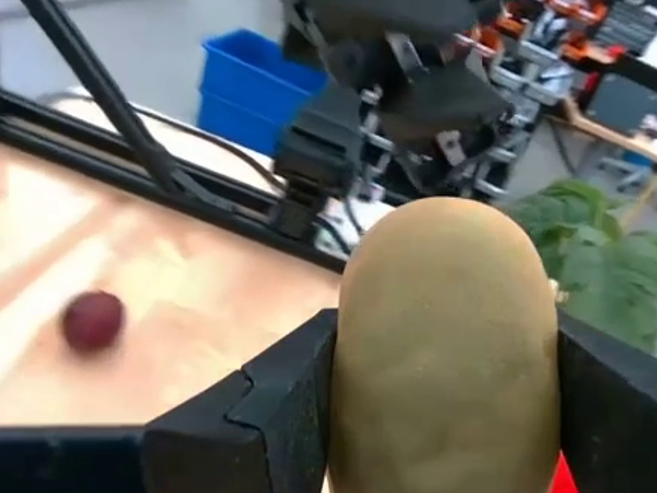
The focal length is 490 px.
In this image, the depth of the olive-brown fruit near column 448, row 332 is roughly 3.2 inches.
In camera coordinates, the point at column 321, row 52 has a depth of 9.6 inches.
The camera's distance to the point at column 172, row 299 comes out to 18.5 inches.
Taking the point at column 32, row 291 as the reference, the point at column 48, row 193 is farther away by 3.9 inches.
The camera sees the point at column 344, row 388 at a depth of 3.4 inches.
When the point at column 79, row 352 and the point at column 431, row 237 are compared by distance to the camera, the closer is the point at column 431, row 237.
